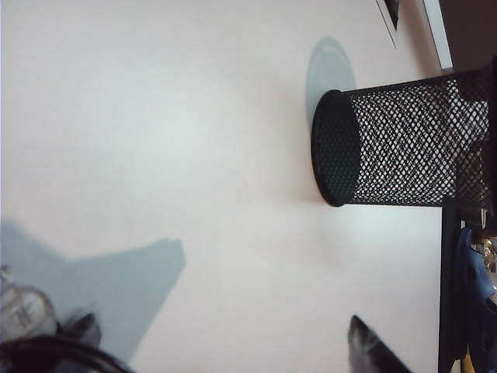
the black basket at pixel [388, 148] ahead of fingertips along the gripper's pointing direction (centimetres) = 14.8
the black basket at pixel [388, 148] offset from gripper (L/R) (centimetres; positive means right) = 9.4
